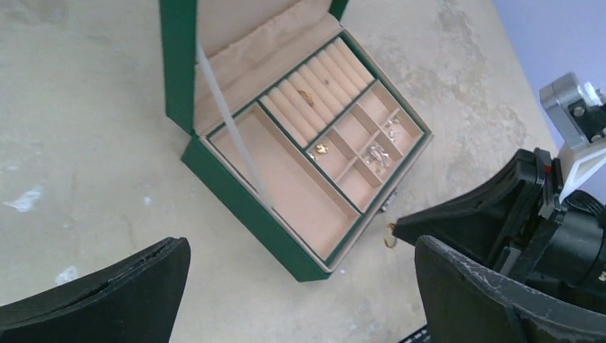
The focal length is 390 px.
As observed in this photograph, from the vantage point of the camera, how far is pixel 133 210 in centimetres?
34.1

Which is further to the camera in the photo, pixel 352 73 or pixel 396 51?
pixel 396 51

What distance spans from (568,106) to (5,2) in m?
0.448

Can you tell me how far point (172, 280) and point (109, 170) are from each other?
0.246 meters

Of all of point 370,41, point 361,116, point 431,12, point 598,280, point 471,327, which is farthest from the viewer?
point 431,12

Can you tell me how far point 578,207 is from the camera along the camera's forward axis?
24.1 cm

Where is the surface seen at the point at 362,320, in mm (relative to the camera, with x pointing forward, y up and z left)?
(408, -161, -65)

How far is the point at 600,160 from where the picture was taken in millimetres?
218

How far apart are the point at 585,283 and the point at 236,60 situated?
30.7cm

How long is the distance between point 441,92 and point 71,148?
1.593 ft

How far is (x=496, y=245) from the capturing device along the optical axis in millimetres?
268

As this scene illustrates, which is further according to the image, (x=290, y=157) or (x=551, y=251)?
(x=290, y=157)

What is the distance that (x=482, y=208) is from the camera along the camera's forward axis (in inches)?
10.55

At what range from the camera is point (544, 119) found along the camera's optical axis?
0.692m

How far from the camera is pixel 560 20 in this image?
652 mm

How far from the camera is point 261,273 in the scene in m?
0.374

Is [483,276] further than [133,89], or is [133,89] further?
[133,89]

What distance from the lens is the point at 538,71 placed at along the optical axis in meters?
0.701

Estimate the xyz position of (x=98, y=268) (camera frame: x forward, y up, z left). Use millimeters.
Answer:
(317, -79, 166)

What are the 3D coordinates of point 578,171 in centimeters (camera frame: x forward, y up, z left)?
(22.8, 0.0, -17.1)

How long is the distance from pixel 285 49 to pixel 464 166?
324 mm

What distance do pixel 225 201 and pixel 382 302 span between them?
20.8cm

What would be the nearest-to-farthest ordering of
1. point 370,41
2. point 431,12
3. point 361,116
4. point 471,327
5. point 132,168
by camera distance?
point 471,327 → point 132,168 → point 361,116 → point 370,41 → point 431,12
